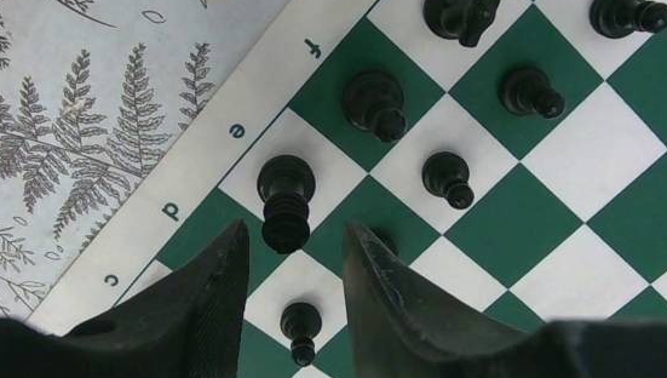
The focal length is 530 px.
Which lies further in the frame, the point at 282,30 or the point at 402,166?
the point at 402,166

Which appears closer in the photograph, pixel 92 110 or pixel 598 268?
pixel 92 110

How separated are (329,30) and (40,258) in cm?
13.1

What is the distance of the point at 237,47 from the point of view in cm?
16.0

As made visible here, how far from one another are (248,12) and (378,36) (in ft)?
0.133

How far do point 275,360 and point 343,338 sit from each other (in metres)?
0.028

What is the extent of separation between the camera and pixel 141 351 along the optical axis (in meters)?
0.051

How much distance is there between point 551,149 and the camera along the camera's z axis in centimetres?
18.3

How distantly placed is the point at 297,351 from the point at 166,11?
0.121 m

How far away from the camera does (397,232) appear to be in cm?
19.1

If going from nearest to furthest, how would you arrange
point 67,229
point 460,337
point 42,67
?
point 460,337 → point 42,67 → point 67,229

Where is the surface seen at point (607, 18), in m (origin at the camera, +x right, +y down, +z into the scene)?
(0.083, -0.052, 0.161)

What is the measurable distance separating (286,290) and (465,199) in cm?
7.6

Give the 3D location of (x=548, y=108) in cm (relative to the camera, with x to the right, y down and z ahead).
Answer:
(6.2, -2.3, 15.3)

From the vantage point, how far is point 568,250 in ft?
0.655

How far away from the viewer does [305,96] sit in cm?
16.7

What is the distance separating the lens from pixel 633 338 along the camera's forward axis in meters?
0.034

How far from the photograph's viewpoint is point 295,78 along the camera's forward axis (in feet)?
0.541

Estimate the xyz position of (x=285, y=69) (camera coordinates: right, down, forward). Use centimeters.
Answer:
(-1.5, -3.8, 16.4)

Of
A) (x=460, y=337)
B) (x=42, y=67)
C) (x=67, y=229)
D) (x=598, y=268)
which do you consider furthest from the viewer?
(x=598, y=268)

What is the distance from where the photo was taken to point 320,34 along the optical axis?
16.0cm

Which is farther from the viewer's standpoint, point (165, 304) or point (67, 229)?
point (67, 229)

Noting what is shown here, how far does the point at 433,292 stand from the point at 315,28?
0.317ft
